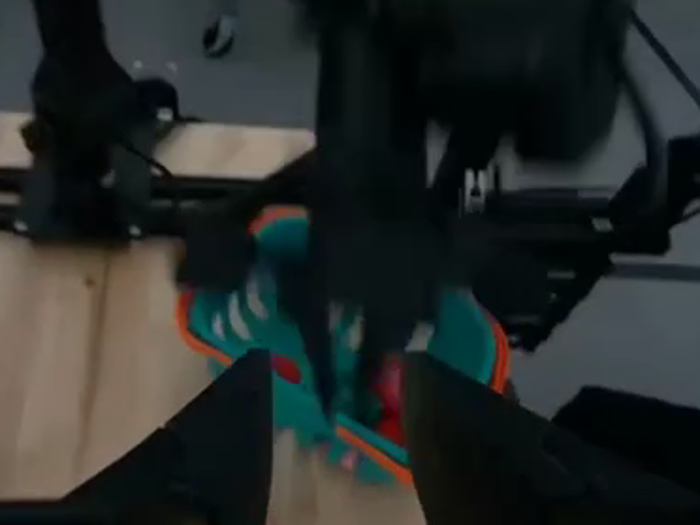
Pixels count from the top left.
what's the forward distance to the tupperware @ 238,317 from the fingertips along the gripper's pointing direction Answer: around 33.4 cm
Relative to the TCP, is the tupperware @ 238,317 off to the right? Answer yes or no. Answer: no
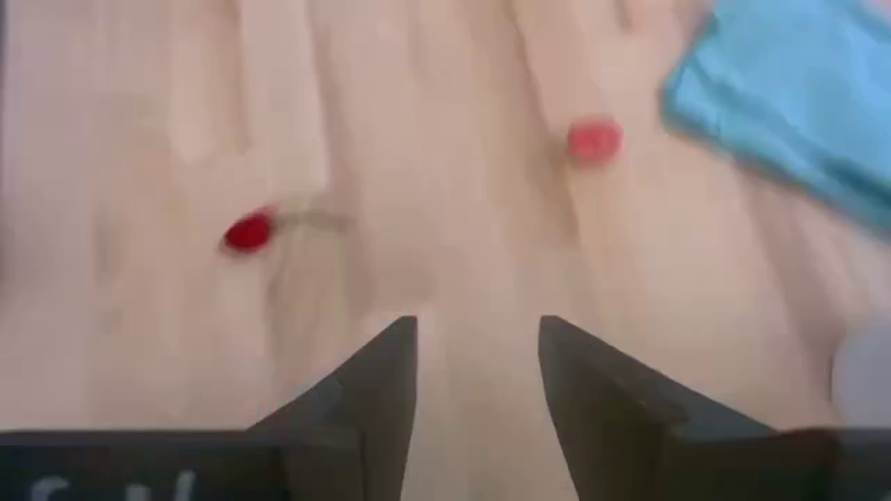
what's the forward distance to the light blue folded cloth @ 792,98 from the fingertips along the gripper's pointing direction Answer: around 21.0 cm
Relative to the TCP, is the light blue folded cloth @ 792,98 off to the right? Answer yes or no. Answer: yes
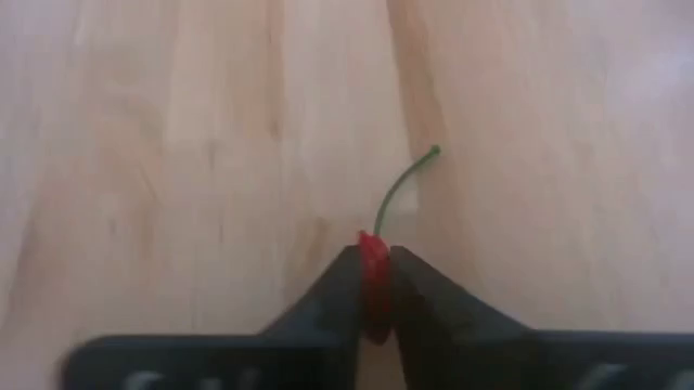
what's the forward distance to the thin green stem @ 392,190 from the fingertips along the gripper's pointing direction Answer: around 2.0 cm
